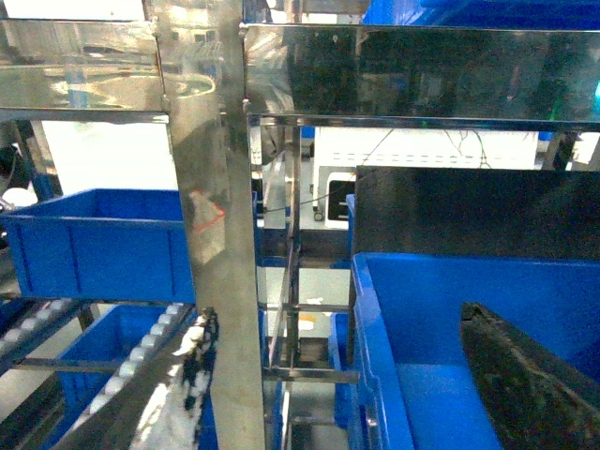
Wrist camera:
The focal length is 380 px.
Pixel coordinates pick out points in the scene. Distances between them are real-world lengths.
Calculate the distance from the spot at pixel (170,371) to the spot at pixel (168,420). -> 0.9cm
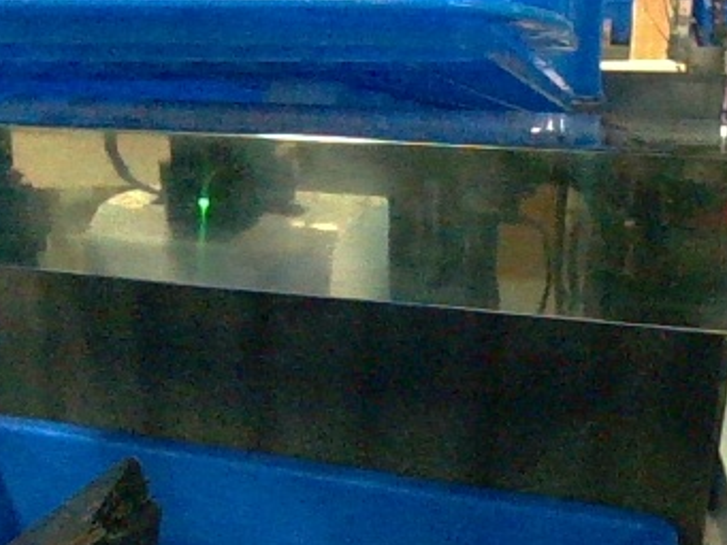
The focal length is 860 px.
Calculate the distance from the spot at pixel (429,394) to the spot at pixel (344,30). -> 35.5cm
